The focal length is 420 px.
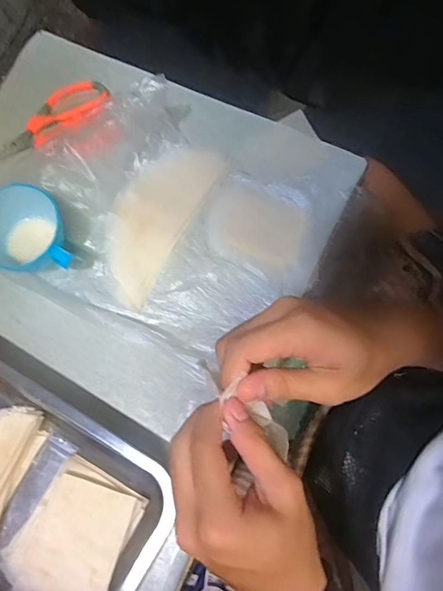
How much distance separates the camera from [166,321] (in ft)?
1.433

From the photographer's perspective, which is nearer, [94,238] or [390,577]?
[390,577]

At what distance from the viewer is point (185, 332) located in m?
0.433

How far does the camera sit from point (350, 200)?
0.461 m

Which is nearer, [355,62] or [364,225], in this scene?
[364,225]

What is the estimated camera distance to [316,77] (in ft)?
3.614

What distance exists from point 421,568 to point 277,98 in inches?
45.86

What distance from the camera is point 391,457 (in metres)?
0.410

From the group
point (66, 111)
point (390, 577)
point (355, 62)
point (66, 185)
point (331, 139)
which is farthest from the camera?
point (331, 139)

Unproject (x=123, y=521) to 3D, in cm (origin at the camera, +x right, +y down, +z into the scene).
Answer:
(-8.6, 19.7, 35.7)

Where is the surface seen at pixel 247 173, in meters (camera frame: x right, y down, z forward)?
(0.029, -0.139, 0.477)

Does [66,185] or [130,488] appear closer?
[130,488]

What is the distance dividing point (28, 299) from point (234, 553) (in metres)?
0.337

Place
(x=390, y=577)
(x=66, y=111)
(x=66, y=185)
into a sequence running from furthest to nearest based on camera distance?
(x=66, y=111) → (x=66, y=185) → (x=390, y=577)

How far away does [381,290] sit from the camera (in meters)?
0.519

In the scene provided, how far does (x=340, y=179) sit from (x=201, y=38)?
36.60 inches

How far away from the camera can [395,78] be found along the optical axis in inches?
41.51

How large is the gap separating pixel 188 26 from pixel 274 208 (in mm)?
947

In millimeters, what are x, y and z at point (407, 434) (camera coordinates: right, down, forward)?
(181, 136, 408)

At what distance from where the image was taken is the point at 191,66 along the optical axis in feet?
4.126

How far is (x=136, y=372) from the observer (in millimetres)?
425

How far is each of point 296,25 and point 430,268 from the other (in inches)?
30.65

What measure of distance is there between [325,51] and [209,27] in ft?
1.053
